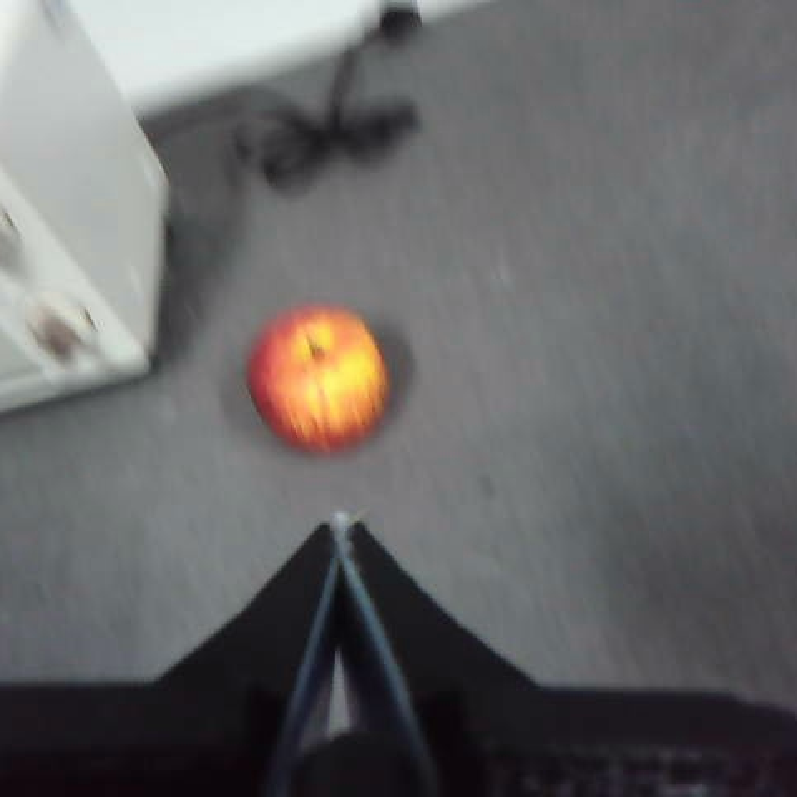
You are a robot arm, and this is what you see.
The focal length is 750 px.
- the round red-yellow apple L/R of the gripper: Left.
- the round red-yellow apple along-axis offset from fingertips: 24 cm.
